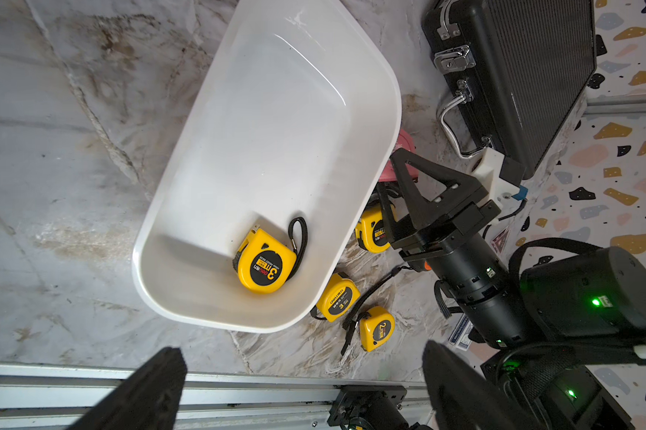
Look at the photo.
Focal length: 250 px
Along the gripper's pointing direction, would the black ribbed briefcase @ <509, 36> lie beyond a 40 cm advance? No.
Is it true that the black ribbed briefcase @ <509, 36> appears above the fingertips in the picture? Yes.
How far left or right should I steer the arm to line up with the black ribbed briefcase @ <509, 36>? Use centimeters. 22.6 cm right.
